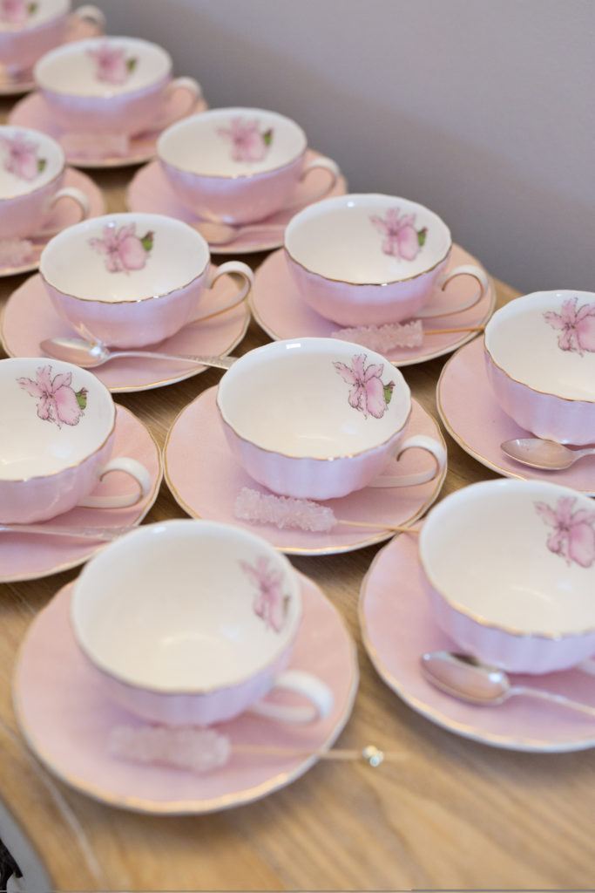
Between the silver teaspoon at 104,354 and the pink saucer at 90,719, the greater distance from the camera belongs to the silver teaspoon.
The depth of the spoon handle at 180,357 is 33 inches.
The wooden candy stick at 215,747 has a depth from the camera of 24 inches.
From the lens, the spot at pixel 290,365 is about 31 inches away.
The spot at pixel 43,685 lies at a distance from the teacup handle at 300,687 of about 5 inches.
